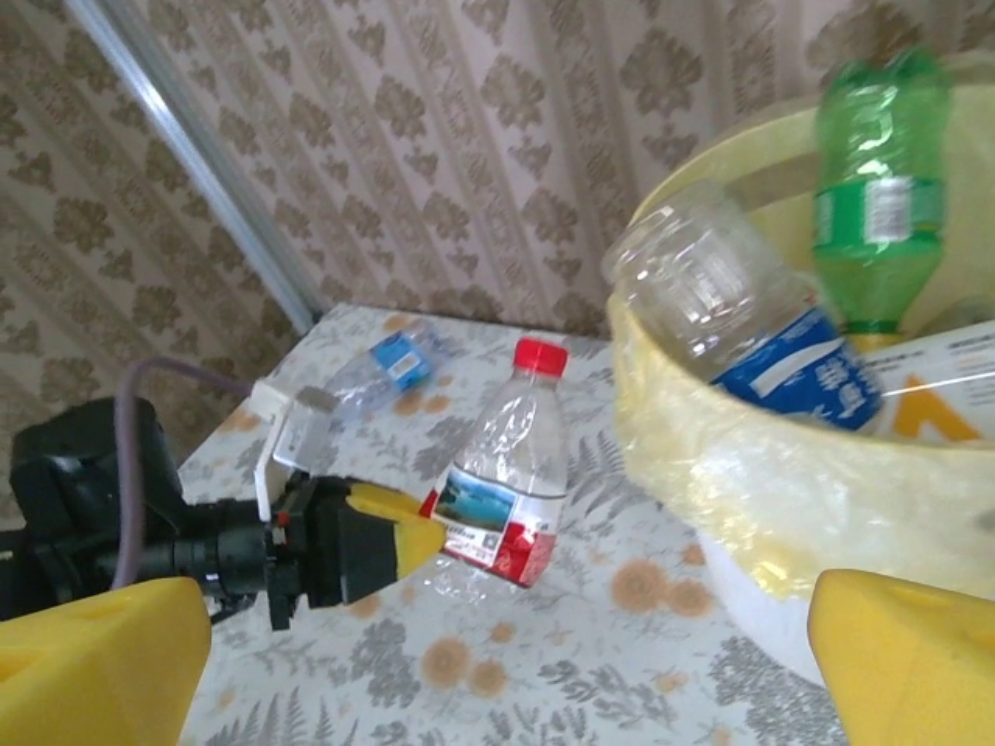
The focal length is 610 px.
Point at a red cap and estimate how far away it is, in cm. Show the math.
Position in the image: (537, 356)
Edge pixels: (515, 350), (566, 363)
Size in pixels = √((566 - 515)² + (363 - 350)²) = 53 px
Physical size ≈ 3.2 cm
Depth = focal length × physical size / size in pixels = 610 × 3.2 / 53 = 36.8 cm
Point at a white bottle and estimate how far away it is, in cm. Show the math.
Position in the image: (499, 498)
Edge pixels: (472, 431), (566, 486)
Size in pixels = √((566 - 472)² + (486 - 431)²) = 109 px
Physical size ≈ 6.7 cm
Depth = focal length × physical size / size in pixels = 610 × 6.7 / 109 = 37.5 cm
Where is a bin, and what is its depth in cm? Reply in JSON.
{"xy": [785, 501], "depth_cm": 21.8}
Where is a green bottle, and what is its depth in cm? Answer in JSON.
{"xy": [882, 117], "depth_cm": 30.9}
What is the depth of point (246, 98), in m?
0.736
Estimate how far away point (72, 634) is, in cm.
7.1
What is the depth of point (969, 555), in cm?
21.6
